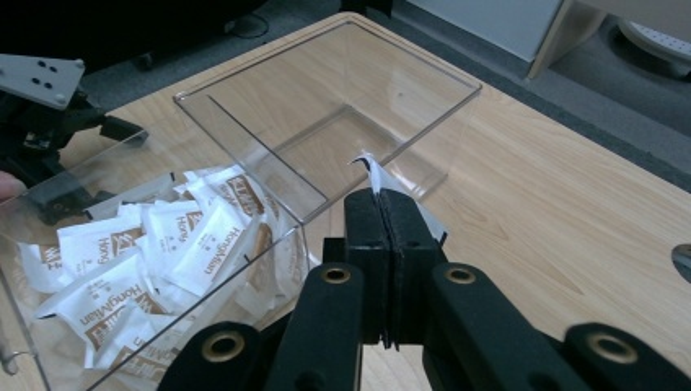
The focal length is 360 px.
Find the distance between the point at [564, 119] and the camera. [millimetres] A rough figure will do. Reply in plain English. It's about 1315 mm away.
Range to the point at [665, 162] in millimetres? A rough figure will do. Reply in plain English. The point at [665, 162] sits about 1198 mm away.
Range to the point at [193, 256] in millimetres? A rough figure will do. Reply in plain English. Looks like 241 mm.
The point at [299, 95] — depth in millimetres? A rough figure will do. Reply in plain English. I'd estimate 370 mm.
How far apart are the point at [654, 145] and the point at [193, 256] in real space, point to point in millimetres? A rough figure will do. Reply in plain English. Somewhere around 1580 mm.
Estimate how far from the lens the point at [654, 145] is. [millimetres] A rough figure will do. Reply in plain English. Close to 1245 mm.
